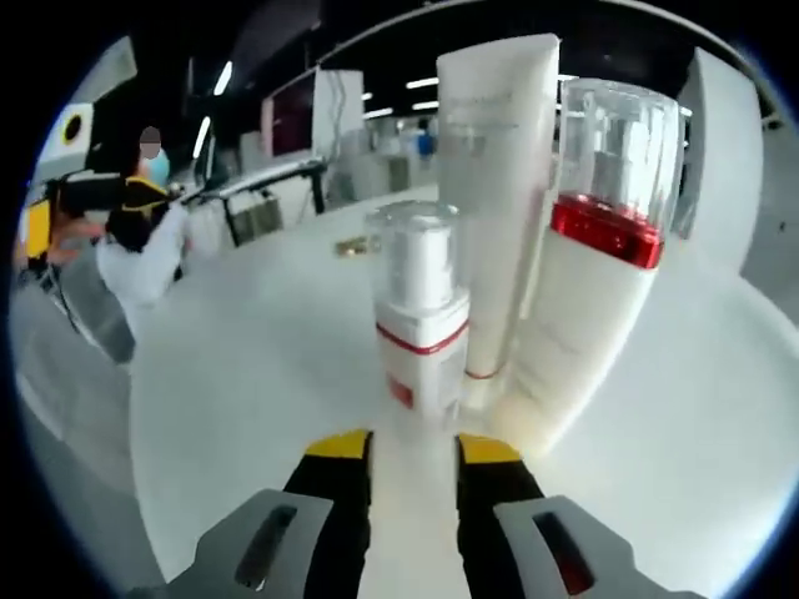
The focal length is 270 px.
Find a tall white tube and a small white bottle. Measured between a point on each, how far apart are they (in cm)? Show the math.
Tall white tube: at (497, 187), depth ≈ 8.3 cm
Small white bottle: at (415, 236), depth ≈ 6.9 cm
Gap across the image ≈ 3.7 cm
Depth gap = 8.3 - 6.9 = 1.4 cm
Total distance = √(gap across the image² + depth gap²) = √(3.7² + 1.4²) = 4.0 cm
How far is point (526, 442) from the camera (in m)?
0.116
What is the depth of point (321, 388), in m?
0.170
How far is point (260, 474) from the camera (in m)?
0.114
